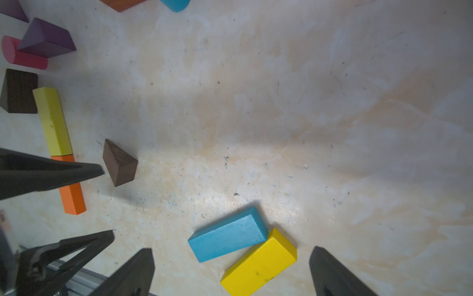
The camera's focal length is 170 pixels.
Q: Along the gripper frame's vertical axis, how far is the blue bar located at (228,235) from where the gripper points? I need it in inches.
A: Down by 2.2 in
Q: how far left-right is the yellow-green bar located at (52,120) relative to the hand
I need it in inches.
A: Left by 10.1 in
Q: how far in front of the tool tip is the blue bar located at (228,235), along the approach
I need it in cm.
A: 5.6 cm
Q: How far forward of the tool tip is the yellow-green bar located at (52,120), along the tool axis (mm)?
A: 166 mm
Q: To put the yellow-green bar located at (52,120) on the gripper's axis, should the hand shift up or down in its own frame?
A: Up
